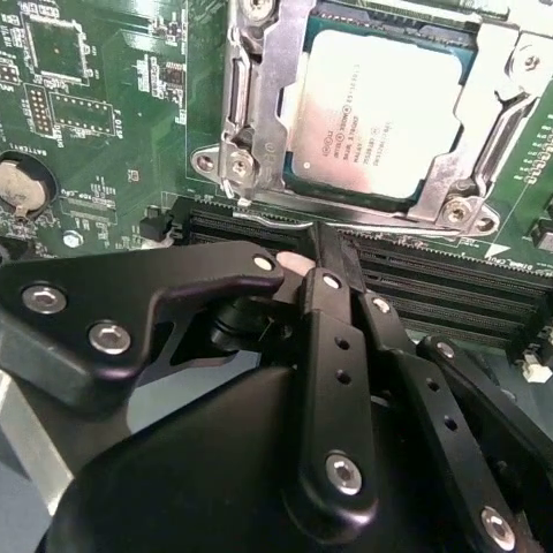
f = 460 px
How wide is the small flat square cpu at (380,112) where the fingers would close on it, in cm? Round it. Somewhere near 5 centimeters.
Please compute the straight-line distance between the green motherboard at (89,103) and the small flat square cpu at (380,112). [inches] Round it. roughly 4 inches
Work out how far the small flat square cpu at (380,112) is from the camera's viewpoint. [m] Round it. It's roughly 0.12 meters from the lens.
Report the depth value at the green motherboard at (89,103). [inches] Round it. Maybe 6 inches.
